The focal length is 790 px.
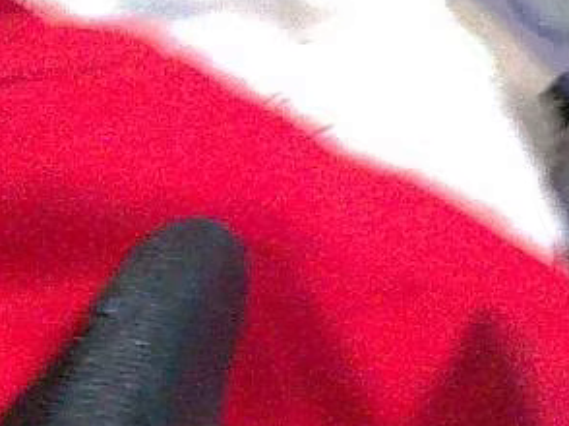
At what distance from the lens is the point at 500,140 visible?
280 mm

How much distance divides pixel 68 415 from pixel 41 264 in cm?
5.5

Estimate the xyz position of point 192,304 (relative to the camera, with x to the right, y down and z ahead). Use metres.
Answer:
(-0.009, 0.009, 0.079)

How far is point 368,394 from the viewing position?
11.6 cm

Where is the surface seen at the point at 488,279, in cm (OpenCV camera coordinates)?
(3.3, 1.1, 12.7)

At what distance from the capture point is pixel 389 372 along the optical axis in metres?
0.117

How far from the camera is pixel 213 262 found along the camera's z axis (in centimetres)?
9.0

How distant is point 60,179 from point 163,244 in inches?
1.29

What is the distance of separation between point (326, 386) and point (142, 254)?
43 mm

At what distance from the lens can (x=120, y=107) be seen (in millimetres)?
128

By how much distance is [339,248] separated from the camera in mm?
124

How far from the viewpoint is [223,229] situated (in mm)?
97

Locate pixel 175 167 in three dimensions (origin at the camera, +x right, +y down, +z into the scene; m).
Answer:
(-0.017, -0.007, 0.123)

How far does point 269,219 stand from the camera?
123 millimetres

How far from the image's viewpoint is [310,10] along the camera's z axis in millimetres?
333
